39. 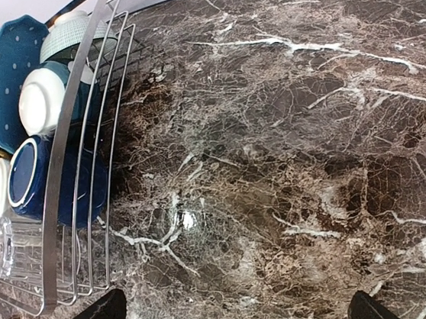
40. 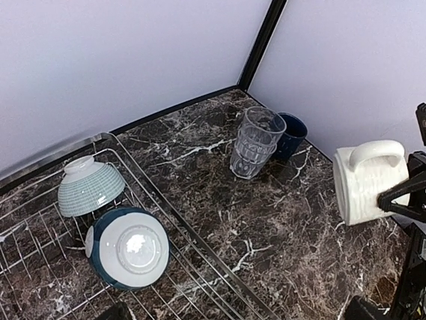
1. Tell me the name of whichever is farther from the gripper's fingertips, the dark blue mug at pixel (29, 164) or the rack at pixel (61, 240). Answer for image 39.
rack
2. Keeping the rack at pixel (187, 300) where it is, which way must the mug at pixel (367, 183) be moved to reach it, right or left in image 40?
left
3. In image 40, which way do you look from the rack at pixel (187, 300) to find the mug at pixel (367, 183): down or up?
up
